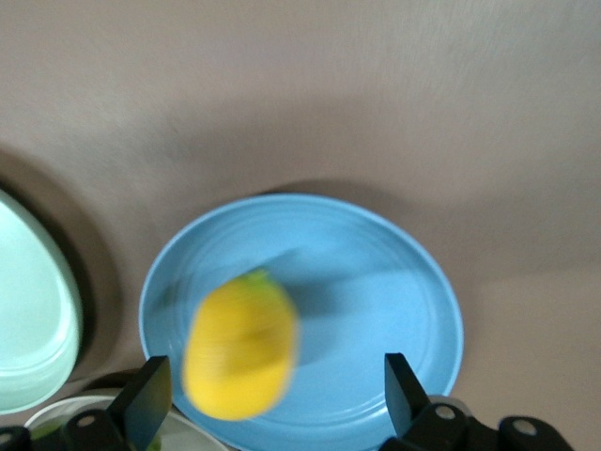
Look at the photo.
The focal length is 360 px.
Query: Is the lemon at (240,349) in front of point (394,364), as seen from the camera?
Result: no
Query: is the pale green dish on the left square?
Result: no, it's rounded
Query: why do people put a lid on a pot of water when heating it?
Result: the lid traps heat so the water boils faster.
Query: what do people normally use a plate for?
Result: it's used for serving and eating food.
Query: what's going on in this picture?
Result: a robot gripper is over a table with a few dishes, one of them a blue plate with a blurry yellow fruit on or above it.
